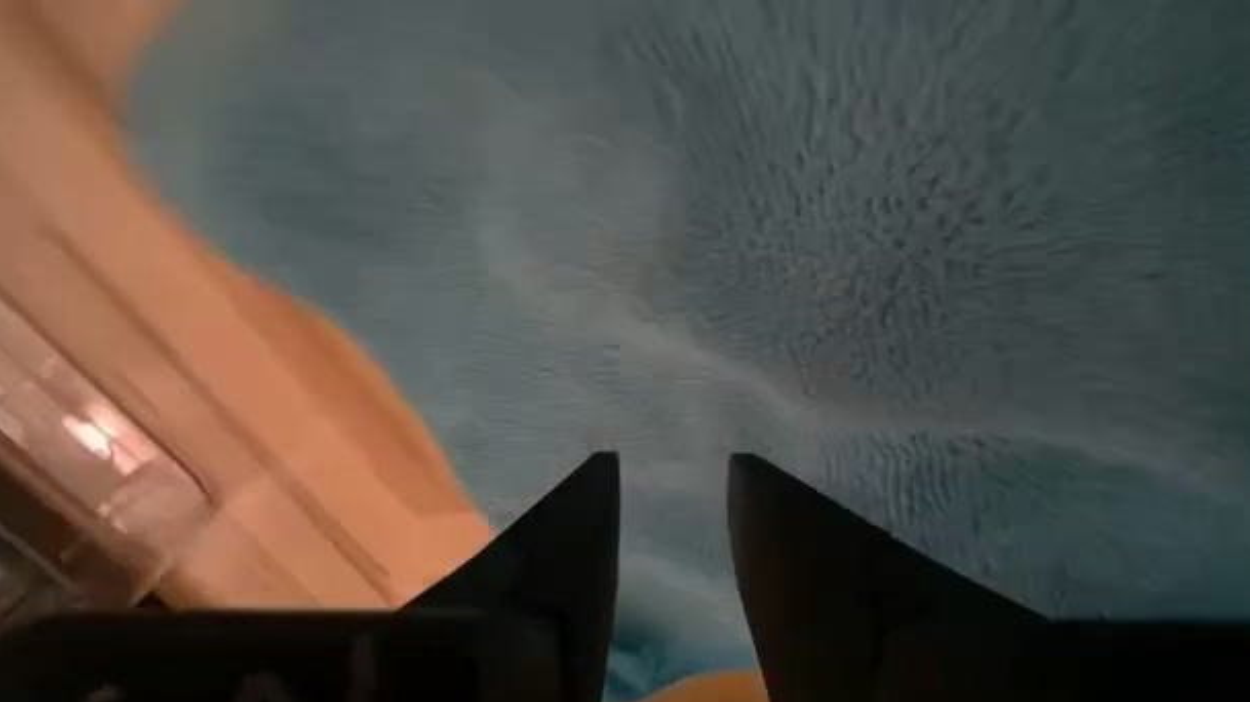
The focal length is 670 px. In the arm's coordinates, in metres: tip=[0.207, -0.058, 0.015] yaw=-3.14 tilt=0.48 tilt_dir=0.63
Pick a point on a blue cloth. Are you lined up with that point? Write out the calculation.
Blue cloth: pixel (670, 483)
Spot straight below the gripper: (731, 396)
Gap right in the picture ≈ -0.012 m
Gap up in the picture ≈ -0.030 m
Picture right, in the arm's axes = (cos(yaw), sin(yaw)) = (cos(-3.14), sin(-3.14)) = (-1.000, -0.002)
Picture up, in the arm's axes = (-sin(yaw), cos(yaw)) = (0.002, -1.000)
Move = gap right * picture right + gap up * picture up = -0.012 * (-1.000, -0.002) + (-0.030) * (0.002, -1.000) = (0.012, 0.030) m
Target = tip + move = (0.207, -0.058) + (0.012, 0.030) = (0.219, -0.028) m
Distance to move = sqrt(0.012^2 + 0.030^2) = 0.032 m
Lined up (within 0.02 m)? 0.032 >= 0.02, so no
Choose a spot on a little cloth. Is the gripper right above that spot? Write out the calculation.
Little cloth: pixel (670, 419)
Spot straight below the gripper: (731, 396)
Gap right in the picture ≈ -0.012 m
Gap up in the picture ≈ -0.011 m
Picture right, in the arm's axes = (cos(yaw), sin(yaw)) = (cos(-3.14), sin(-3.14)) = (-1.000, -0.002)
Picture up, in the arm's axes = (-sin(yaw), cos(yaw)) = (0.002, -1.000)
Move = gap right * picture right + gap up * picture up = -0.012 * (-1.000, -0.002) + (-0.011) * (0.002, -1.000) = (0.012, 0.011) m
Target = tip + move = (0.207, -0.058) + (0.012, 0.011) = (0.219, -0.047) m
Distance to move = sqrt(0.012^2 + 0.011^2) = 0.016 m
Lined up (within 0.02 m)? 0.016 < 0.02, so yes
